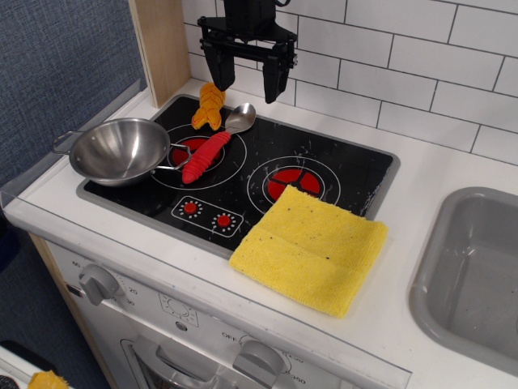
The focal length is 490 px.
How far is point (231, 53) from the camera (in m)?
0.470
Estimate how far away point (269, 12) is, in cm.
45.4
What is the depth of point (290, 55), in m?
0.443
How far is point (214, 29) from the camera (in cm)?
45.7
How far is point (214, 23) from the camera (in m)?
0.463
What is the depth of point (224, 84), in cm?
50.0
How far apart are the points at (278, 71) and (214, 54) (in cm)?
6.7
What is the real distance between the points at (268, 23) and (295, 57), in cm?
4.3
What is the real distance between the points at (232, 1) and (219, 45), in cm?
5.4
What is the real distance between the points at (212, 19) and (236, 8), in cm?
4.9
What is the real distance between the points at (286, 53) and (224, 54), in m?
0.072
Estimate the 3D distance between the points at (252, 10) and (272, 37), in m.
0.028
